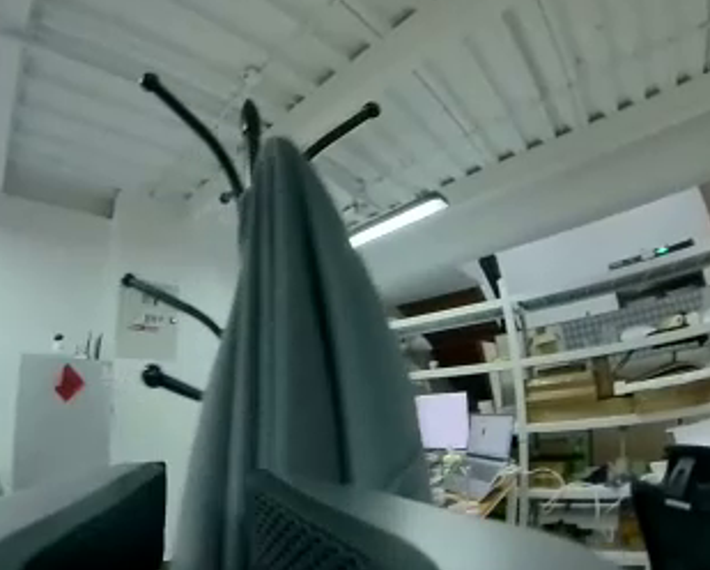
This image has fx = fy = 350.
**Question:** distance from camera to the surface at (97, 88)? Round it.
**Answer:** 53 in

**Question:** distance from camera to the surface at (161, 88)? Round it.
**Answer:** 12 in

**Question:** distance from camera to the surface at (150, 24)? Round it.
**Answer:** 46 in

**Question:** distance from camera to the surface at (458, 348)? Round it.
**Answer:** 176 in

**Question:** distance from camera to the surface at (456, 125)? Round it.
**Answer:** 91 in

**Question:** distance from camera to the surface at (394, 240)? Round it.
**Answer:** 148 in

